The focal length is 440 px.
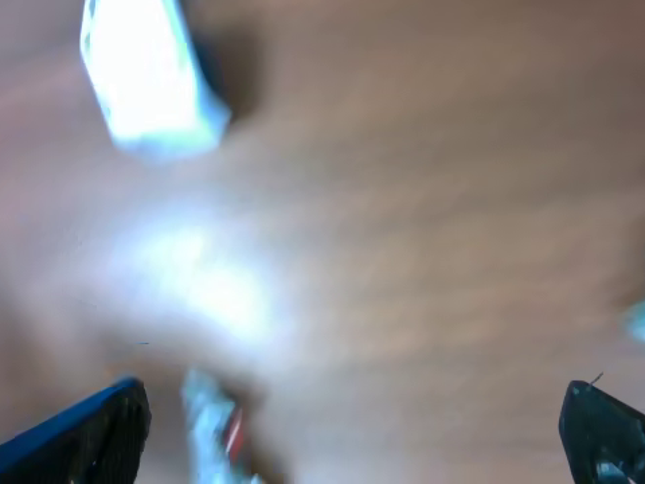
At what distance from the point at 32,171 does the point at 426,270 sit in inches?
18.28

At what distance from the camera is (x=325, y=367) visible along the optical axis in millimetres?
392

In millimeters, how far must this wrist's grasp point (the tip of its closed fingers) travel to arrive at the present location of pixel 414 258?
290

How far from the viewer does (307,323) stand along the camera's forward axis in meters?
0.401

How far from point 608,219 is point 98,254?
1.614 feet

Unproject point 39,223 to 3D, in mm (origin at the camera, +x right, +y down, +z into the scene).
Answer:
(-319, -21, 515)

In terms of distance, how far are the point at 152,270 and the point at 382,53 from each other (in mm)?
313

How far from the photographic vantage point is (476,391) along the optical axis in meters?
0.349

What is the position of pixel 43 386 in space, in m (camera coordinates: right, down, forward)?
(-0.301, 0.157, 0.493)

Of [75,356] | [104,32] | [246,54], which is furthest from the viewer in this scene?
[75,356]

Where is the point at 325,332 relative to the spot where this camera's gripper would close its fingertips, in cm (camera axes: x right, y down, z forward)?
(-0.3, 4.7, 30.0)

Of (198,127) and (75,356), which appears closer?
(198,127)

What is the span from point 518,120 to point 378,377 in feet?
0.820

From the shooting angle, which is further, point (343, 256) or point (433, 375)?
point (343, 256)

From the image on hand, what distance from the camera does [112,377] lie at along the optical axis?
1.526 ft

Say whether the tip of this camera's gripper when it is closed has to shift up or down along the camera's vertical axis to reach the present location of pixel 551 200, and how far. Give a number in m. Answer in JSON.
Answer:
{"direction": "up", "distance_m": 0.068}

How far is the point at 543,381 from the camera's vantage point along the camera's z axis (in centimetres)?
33.3

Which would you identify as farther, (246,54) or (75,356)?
(75,356)

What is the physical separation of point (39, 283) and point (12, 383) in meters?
0.115

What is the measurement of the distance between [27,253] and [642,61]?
0.640 meters

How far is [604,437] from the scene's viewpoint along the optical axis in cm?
7.5

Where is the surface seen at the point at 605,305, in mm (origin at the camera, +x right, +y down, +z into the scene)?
(221, 50, 323)

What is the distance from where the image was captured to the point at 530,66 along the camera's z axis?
356 mm

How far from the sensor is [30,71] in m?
0.543

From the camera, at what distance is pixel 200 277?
0.441 metres

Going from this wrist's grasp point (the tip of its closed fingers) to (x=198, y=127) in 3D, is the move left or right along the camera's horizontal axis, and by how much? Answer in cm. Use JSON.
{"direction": "left", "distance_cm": 11.8}

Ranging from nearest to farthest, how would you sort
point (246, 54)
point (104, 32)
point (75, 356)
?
point (104, 32) < point (246, 54) < point (75, 356)
